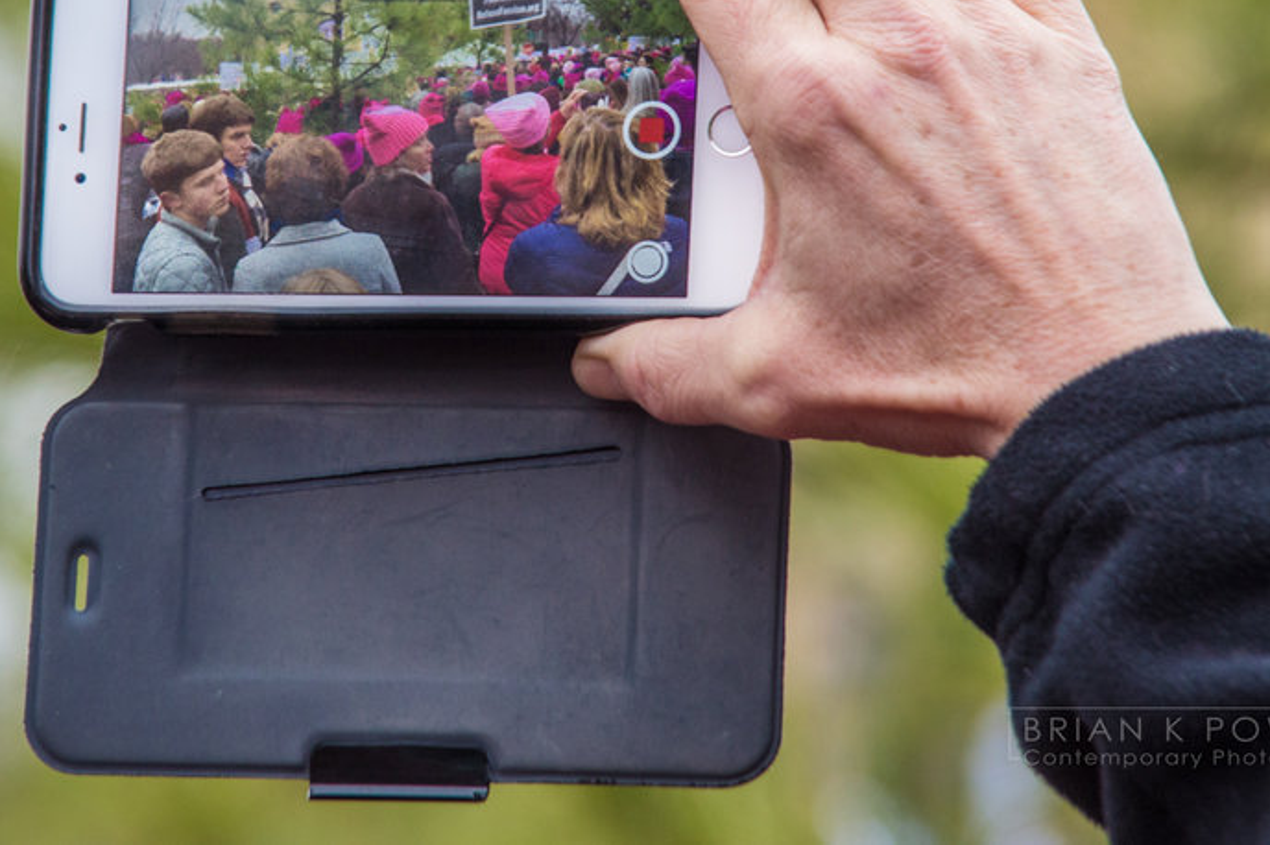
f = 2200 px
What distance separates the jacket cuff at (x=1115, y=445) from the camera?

36.1 centimeters from the camera.

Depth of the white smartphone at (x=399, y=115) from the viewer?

That's 43.3 centimeters.

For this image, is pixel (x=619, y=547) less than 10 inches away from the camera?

No

